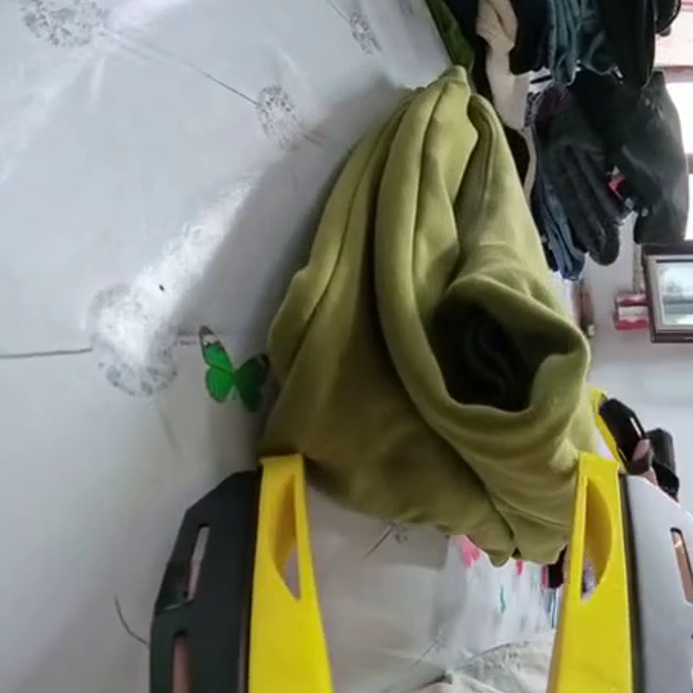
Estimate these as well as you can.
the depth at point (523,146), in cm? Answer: 81.2 centimeters
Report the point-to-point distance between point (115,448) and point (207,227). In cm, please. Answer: 10.2 centimeters
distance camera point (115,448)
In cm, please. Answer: 13.9 centimeters
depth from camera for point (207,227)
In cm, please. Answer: 19.2 centimeters
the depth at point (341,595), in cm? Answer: 21.6 centimeters
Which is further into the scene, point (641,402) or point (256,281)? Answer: Point (641,402)
